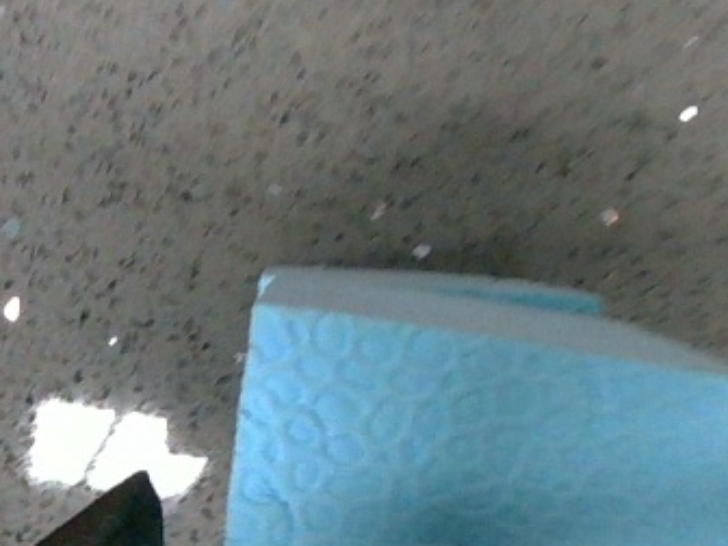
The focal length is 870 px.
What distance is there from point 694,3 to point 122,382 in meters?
0.163

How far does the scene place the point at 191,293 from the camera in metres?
0.202

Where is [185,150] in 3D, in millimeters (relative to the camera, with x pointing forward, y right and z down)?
(201, -39, -27)

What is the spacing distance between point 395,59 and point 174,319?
0.256ft

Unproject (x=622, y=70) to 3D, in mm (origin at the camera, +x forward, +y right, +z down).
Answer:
(207, 62, -48)

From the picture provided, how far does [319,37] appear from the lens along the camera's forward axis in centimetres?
20.2

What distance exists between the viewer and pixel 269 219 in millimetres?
202

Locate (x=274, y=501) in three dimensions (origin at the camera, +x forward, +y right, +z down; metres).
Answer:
(0.089, -0.009, 0.024)

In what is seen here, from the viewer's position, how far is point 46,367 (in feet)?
0.654

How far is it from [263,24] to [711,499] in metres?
0.150

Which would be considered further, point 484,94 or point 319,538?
point 484,94

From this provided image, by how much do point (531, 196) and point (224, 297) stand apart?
0.075 meters

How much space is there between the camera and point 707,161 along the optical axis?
208mm

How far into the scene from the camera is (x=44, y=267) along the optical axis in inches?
7.83

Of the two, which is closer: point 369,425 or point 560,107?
point 369,425

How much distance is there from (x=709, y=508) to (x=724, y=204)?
0.137 m

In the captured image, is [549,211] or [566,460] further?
[549,211]

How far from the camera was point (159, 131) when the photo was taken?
0.200 meters

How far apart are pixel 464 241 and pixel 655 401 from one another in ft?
0.383

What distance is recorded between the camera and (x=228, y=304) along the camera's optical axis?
202 mm

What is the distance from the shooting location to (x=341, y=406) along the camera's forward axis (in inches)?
3.52
